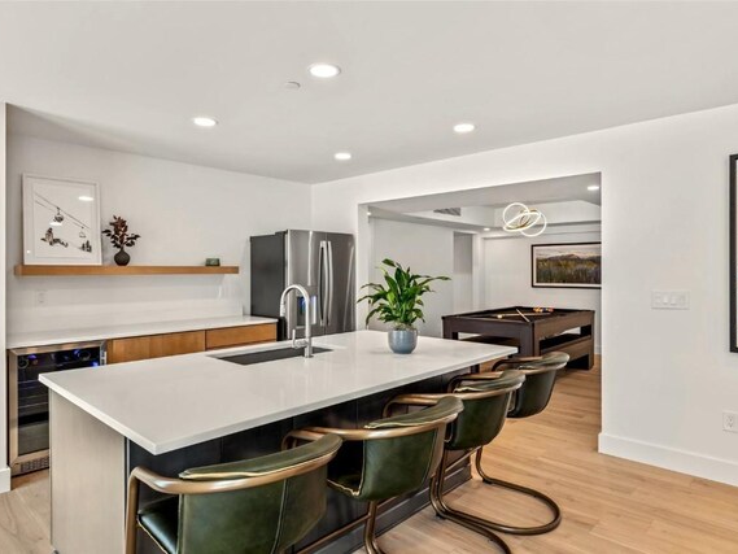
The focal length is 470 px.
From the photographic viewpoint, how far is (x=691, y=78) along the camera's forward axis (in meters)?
2.66

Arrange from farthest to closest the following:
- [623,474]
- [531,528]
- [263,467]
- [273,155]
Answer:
[273,155] > [623,474] > [531,528] > [263,467]

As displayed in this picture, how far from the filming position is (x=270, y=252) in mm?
4917

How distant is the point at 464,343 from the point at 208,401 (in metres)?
1.88

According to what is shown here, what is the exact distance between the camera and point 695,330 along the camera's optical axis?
10.6 feet

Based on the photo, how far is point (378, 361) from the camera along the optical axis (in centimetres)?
253

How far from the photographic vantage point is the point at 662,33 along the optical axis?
214 centimetres

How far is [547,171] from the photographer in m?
3.88

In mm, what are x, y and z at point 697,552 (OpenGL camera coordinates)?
(1588, -1331, -2331)

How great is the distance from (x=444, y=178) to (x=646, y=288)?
1.96 m

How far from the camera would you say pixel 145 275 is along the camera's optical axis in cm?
439

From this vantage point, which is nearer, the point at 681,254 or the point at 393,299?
the point at 393,299

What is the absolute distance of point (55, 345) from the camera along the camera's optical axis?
324 centimetres

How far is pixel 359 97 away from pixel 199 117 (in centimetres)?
116

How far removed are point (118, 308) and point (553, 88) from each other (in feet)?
12.7

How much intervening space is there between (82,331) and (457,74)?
11.2 ft

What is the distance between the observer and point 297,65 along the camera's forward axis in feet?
7.97

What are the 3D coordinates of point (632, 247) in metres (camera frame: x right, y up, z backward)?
(1.92, 0.22, -3.50)

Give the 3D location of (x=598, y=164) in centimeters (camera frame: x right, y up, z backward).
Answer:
(174, 86, -363)

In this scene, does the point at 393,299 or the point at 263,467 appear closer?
the point at 263,467

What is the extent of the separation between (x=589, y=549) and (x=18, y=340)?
376cm

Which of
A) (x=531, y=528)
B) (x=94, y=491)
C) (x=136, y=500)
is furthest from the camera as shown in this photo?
(x=531, y=528)

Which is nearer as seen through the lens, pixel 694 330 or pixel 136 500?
pixel 136 500
